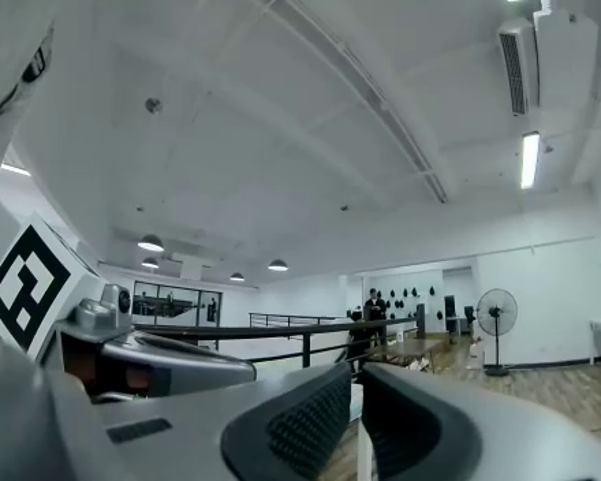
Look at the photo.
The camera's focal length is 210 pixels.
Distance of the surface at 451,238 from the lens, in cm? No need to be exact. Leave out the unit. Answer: 319
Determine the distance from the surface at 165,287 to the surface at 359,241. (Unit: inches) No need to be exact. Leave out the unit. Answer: 245
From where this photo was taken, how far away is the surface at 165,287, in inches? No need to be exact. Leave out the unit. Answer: 252
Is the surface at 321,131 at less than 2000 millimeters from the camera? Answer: no
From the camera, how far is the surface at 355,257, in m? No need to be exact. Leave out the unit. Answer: 4.81
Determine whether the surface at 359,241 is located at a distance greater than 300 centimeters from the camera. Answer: yes
